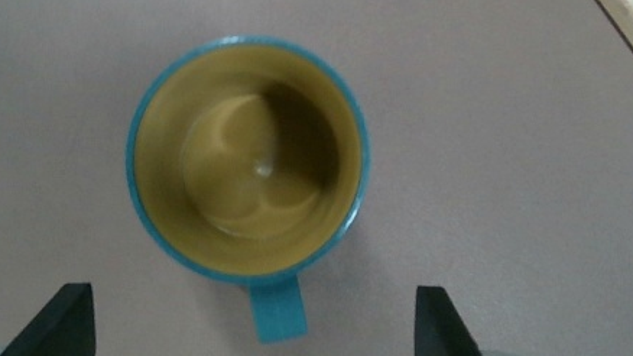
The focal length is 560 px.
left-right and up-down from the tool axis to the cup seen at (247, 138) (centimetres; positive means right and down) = [-1.1, -3.6]
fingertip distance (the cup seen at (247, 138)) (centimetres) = 12.7
